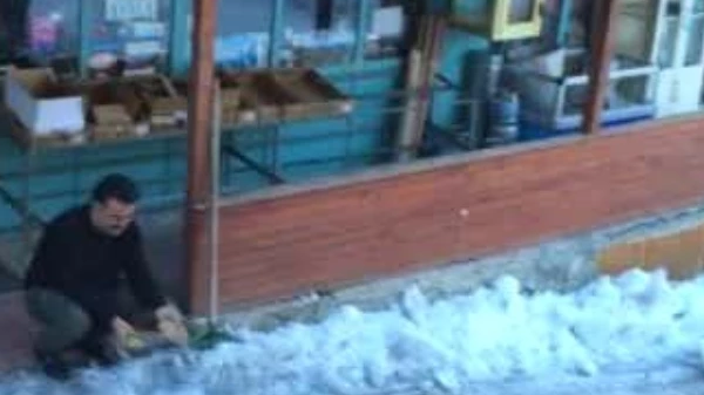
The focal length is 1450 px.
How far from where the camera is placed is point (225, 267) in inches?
366

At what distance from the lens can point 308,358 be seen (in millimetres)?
9352

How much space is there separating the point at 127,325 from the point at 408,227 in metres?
2.26

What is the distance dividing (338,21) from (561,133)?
215 cm

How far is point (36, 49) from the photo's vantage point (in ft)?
33.2

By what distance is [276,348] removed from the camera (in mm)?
9363

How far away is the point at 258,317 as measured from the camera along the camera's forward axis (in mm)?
9594

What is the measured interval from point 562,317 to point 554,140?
1.35 m

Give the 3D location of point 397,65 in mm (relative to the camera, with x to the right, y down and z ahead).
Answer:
(368, -1080, 11809)

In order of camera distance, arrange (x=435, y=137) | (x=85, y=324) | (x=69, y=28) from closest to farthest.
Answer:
(x=85, y=324)
(x=69, y=28)
(x=435, y=137)

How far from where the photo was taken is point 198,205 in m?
8.96

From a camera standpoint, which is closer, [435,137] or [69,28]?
[69,28]

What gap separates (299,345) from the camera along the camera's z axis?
9444 millimetres

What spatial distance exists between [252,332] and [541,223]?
8.56 feet

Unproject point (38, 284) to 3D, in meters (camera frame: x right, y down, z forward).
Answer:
(-1.87, 0.52, 8.61)

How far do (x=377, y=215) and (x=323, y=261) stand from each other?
1.68 ft

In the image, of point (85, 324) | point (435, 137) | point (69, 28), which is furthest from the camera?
point (435, 137)

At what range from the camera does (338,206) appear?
9704 millimetres

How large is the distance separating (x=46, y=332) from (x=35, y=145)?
1403 millimetres

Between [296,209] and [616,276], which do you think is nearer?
[296,209]

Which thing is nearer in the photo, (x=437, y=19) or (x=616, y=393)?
(x=616, y=393)

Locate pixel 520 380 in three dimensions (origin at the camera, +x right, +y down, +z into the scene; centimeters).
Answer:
(112, 122, 967)

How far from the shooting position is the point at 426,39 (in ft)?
38.6
